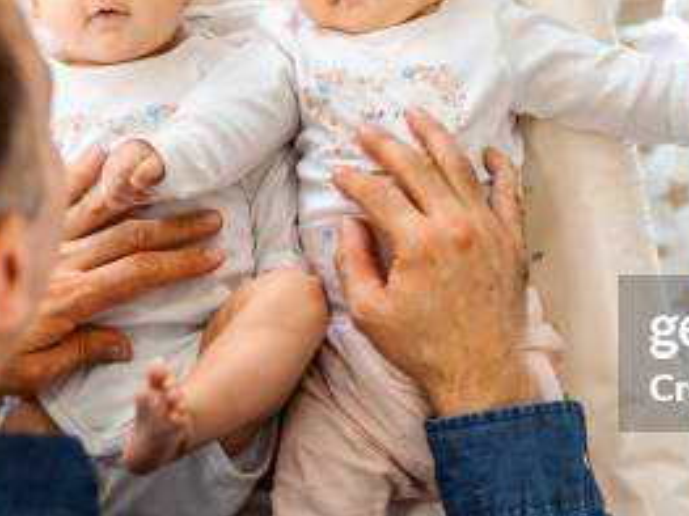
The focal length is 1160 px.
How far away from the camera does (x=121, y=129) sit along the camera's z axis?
1041mm

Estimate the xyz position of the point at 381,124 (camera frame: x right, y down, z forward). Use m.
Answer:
(0.03, -0.12, 1.02)

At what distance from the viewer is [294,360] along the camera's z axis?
36.6 inches

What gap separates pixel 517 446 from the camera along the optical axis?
83 cm

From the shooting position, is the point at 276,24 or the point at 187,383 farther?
the point at 276,24

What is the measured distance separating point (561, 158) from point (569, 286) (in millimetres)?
119

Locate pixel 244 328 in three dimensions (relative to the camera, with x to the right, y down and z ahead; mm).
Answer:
(-75, 54, 917)

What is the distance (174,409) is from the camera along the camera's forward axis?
0.82 m

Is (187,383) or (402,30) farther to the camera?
(402,30)

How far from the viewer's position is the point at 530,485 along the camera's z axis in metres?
0.81

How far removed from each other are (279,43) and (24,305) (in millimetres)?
500

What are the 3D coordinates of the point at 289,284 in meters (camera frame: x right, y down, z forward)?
(-0.04, 0.02, 0.95)

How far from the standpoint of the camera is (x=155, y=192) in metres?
0.98

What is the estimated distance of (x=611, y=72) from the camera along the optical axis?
98 cm

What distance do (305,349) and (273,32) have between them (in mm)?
317

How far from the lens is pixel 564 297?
0.99 metres

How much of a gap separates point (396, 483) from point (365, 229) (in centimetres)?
21

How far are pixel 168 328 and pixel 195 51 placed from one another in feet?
0.86

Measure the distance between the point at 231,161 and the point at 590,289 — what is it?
32cm

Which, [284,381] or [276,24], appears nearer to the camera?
[284,381]

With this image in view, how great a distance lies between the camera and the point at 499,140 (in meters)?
1.03
